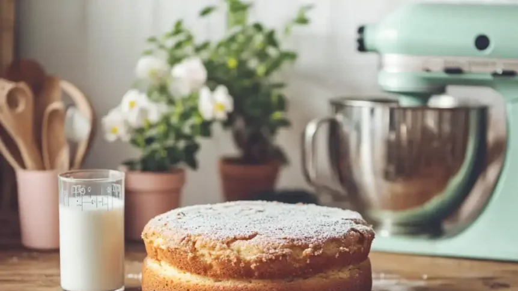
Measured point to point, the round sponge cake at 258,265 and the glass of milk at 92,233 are 19 cm apart.
